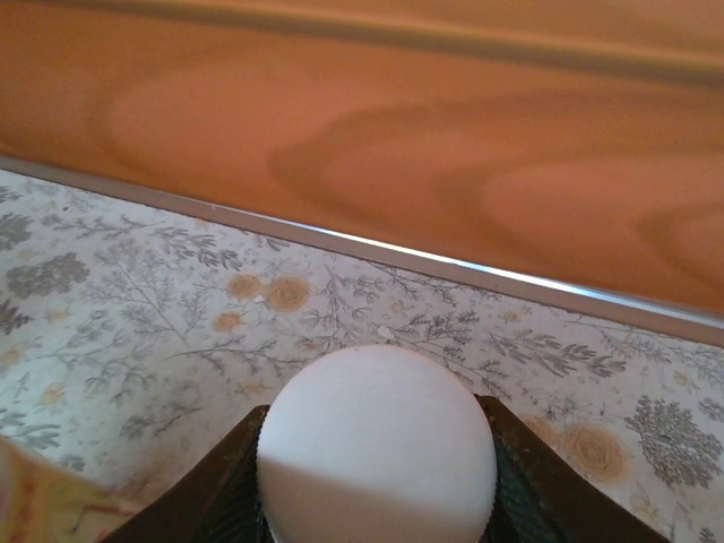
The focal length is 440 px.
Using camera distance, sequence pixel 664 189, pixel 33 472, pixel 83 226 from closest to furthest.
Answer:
pixel 33 472, pixel 664 189, pixel 83 226

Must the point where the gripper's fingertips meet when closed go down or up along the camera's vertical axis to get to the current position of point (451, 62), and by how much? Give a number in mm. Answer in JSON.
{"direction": "up", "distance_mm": 182}

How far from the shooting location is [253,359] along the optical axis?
341 mm

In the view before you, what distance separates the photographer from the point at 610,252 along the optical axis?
37.9 cm

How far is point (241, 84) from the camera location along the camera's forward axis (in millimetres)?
379

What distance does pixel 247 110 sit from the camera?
39.7cm

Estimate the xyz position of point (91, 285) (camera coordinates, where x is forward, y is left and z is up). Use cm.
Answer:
(39.0, 24.3, -0.9)

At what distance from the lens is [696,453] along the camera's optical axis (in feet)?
0.966

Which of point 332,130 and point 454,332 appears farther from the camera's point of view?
point 332,130

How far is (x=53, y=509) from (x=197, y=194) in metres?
0.383

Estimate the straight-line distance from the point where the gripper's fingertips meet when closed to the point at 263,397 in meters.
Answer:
0.243

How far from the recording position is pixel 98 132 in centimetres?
47.9

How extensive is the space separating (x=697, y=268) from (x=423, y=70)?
0.278 metres

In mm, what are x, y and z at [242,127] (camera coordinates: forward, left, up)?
(412, 114, 139)

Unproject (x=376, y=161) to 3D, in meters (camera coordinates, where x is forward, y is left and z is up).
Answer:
(0.390, -0.011, 0.101)

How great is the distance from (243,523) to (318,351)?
0.277 meters

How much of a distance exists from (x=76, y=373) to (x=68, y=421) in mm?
39

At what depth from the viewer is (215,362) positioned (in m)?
0.339

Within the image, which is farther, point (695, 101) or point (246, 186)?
point (246, 186)

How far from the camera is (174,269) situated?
0.403 meters

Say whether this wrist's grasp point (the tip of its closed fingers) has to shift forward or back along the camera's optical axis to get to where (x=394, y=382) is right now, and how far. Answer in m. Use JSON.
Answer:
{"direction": "back", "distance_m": 0.017}

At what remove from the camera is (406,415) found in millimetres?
76

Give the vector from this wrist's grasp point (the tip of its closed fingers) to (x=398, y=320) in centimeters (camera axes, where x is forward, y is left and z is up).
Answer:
(27.1, -2.7, -0.5)

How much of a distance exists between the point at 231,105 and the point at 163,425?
27.6 cm

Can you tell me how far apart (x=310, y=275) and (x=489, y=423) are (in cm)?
33.1

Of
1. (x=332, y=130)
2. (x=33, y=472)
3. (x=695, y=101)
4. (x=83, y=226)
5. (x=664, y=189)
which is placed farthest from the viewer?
(x=83, y=226)

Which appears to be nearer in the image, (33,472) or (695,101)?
(33,472)
